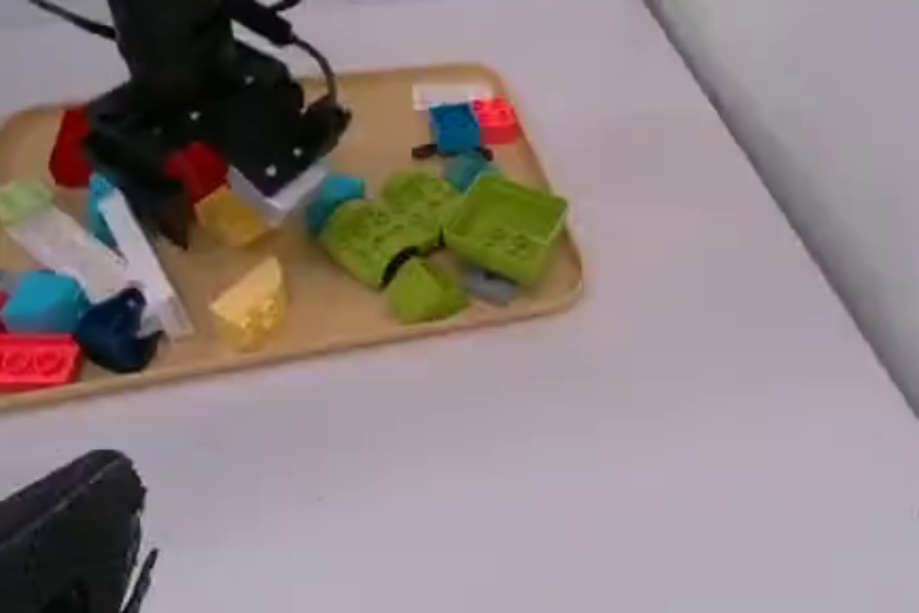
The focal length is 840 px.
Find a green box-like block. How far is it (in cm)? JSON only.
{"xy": [504, 225], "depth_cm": 54.0}
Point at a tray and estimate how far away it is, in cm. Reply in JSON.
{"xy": [334, 314], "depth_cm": 51.2}
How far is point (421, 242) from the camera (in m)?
0.53
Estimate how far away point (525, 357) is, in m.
0.51
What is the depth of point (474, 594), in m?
0.40
